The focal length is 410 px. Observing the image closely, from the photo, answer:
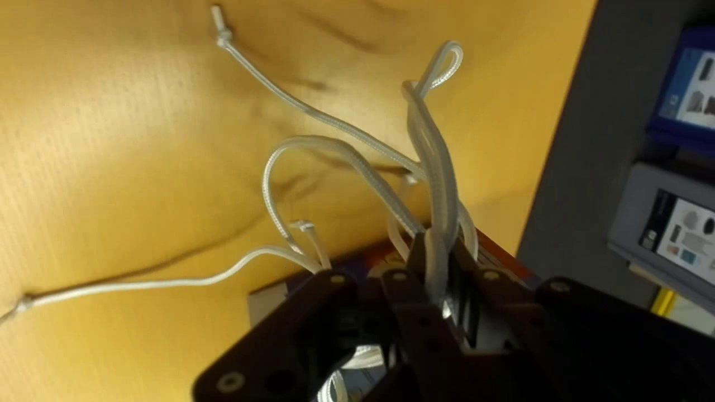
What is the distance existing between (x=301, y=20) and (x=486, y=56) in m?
0.166

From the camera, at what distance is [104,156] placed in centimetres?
31.4

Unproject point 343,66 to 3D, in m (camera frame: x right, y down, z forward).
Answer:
(-0.013, -0.111, 0.332)

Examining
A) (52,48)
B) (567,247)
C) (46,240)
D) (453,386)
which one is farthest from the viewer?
(567,247)

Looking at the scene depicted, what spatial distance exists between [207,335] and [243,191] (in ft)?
0.530

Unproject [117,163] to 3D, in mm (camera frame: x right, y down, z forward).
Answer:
(-188, -31, 319)

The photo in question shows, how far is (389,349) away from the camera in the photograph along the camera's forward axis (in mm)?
121

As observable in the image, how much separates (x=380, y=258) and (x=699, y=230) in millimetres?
1844

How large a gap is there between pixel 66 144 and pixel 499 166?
0.376 metres

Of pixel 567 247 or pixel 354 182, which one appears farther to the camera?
pixel 567 247

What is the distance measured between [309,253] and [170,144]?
0.516 feet

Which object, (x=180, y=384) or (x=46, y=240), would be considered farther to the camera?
(x=180, y=384)

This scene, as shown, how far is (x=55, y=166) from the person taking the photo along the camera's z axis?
0.308 m

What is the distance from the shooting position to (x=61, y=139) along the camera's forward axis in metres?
0.301

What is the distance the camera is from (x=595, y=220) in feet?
6.145

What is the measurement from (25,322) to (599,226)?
208.8 centimetres

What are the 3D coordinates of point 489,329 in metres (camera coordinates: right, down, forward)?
(0.036, 0.036, 0.115)

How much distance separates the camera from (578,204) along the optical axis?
1802mm

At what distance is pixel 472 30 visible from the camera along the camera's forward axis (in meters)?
0.349

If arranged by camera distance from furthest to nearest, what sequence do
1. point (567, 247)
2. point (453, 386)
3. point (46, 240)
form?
point (567, 247) → point (46, 240) → point (453, 386)

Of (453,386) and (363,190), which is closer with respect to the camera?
(453,386)

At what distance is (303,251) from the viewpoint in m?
0.393

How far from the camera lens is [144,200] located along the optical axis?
336mm
